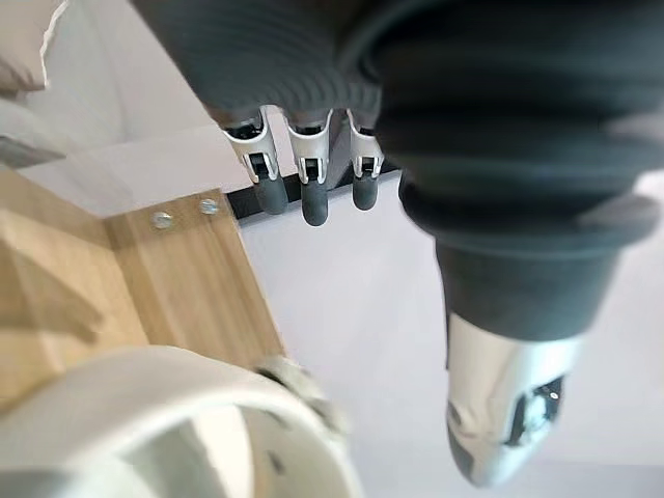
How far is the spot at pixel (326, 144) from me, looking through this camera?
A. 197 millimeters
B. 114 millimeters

B. 114 millimeters

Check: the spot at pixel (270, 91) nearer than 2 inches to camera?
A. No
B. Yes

A. No

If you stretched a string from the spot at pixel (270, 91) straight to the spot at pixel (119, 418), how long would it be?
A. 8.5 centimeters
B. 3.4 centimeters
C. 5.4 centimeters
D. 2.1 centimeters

A. 8.5 centimeters

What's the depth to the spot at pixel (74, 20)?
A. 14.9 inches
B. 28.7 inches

B. 28.7 inches

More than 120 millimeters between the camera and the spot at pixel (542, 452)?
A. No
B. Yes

B. Yes

